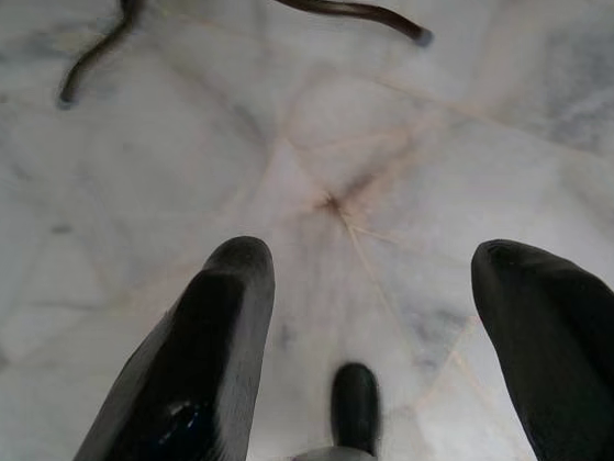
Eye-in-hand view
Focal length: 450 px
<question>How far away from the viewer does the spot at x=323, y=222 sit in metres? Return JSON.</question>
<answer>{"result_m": 0.696}</answer>
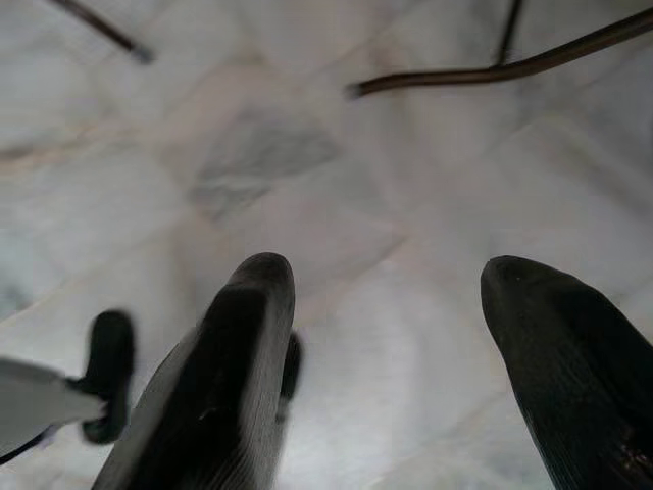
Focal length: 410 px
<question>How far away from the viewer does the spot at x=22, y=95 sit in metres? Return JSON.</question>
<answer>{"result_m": 0.777}</answer>
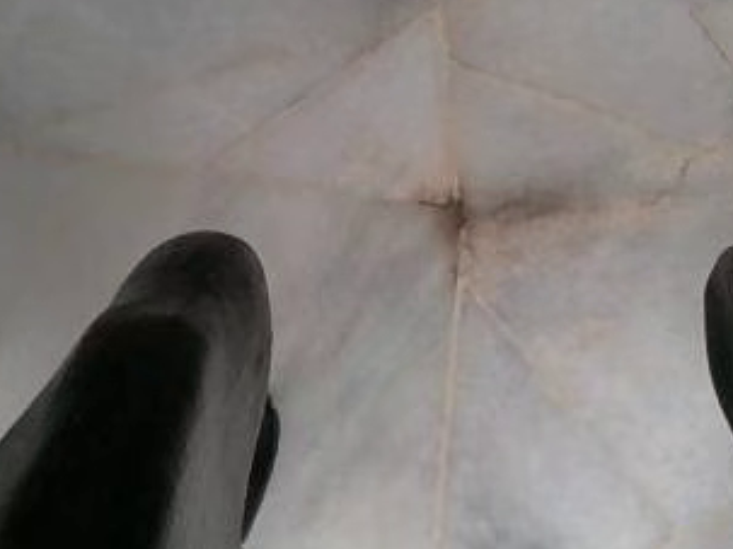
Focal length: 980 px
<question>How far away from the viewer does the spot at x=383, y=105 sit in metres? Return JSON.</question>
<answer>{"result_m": 0.658}</answer>
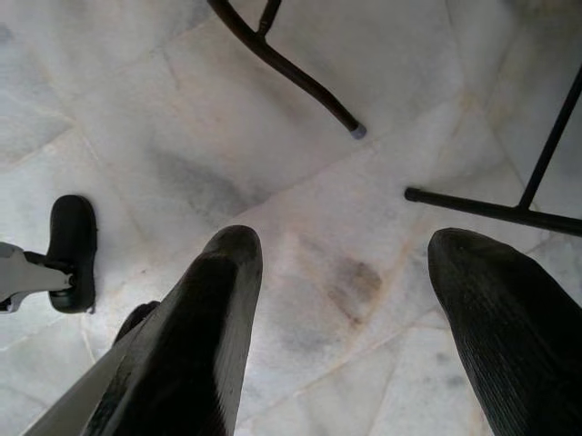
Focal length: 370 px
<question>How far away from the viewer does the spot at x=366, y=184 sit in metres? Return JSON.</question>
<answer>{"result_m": 0.658}</answer>
